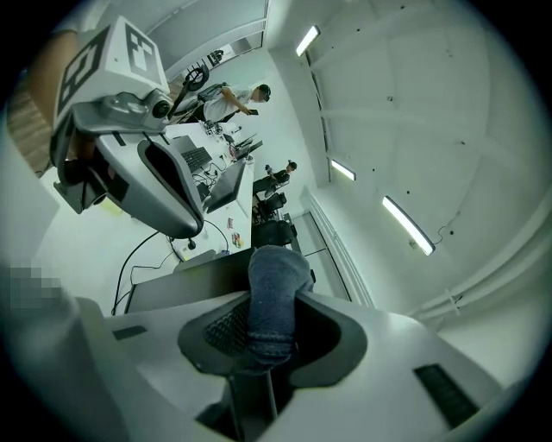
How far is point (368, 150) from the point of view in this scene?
2401mm

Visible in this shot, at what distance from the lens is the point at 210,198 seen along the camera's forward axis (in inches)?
32.10

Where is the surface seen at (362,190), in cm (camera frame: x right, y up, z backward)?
(246.9, 96.9, -329.2)

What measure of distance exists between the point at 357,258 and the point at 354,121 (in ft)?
10.64

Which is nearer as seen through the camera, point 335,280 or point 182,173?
point 182,173

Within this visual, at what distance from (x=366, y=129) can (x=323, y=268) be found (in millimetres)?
3587

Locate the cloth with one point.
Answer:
(275, 302)

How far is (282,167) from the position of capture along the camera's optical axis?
431.2 cm

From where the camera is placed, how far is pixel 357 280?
2.31 m

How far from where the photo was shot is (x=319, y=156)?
14.001ft

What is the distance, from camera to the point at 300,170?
4.50 metres

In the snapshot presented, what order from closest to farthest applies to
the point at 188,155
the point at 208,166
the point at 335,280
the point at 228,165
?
the point at 188,155
the point at 208,166
the point at 228,165
the point at 335,280

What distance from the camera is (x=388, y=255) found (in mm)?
2422

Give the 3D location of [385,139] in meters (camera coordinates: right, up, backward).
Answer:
(2.053, 1.593, -1.763)

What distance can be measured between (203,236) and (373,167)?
353.8cm

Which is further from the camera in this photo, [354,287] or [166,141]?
[354,287]

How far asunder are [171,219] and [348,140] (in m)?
4.20

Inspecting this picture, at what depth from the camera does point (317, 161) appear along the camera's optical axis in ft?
14.42
